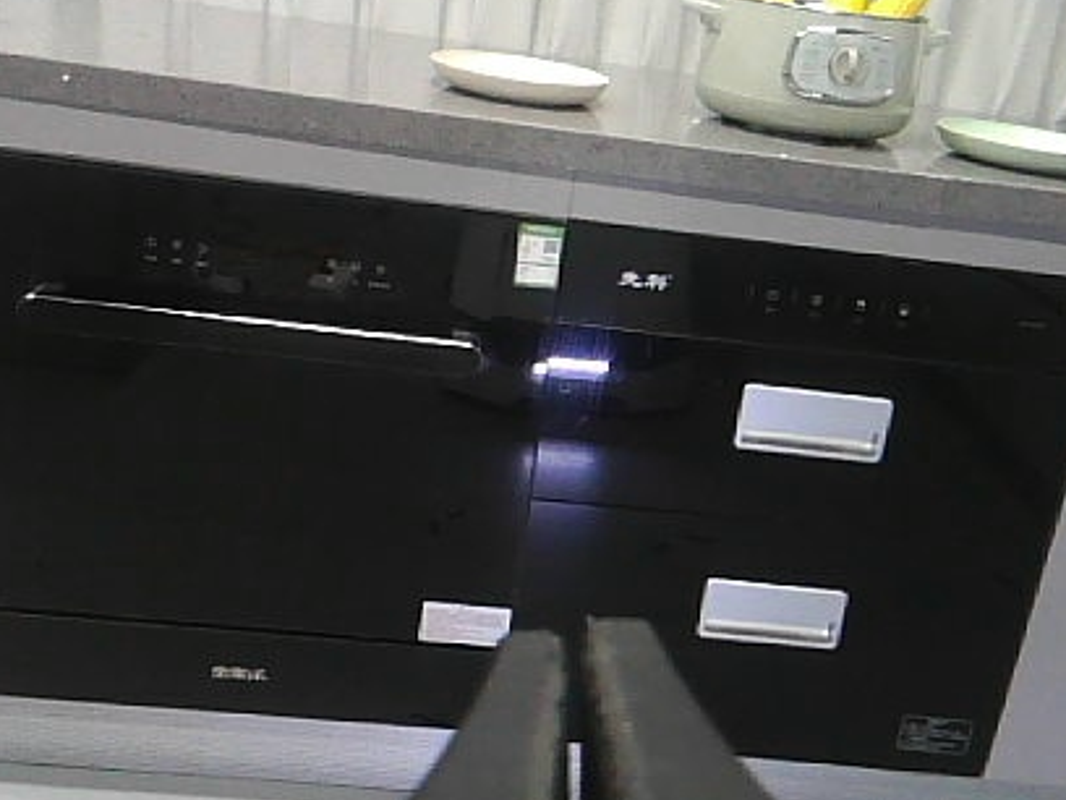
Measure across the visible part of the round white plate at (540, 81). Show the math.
Real size ~ 17.6 cm
Opposite edges: (435, 64), (600, 91)
Size in the image = sqrt((600 - 435)**2 + (91 - 64)**2) = 167 px
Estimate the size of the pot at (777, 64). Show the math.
Real size ~ 22.9 cm
Opposite edges: (702, 55), (915, 82)
Size in the image = sqrt((915 - 702)**2 + (82 - 55)**2) = 215 px
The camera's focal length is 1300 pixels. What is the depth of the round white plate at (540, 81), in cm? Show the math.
Depth = focal length * real size / size in the image = 1300 * 17.6 / 167 = 137.0 cm
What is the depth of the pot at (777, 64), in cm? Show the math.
Depth = focal length * real size / size in the image = 1300 * 22.9 / 215 = 138.5 cm
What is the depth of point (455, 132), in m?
1.262
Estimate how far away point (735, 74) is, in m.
1.392
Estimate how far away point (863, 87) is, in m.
1.352
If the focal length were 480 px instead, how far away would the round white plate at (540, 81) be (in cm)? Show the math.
Depth = focal length * real size / size in the image = 480 * 17.6 / 167 = 50.6 cm
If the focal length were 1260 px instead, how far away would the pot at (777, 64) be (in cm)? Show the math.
Depth = focal length * real size / size in the image = 1260 * 22.9 / 215 = 134.2 cm
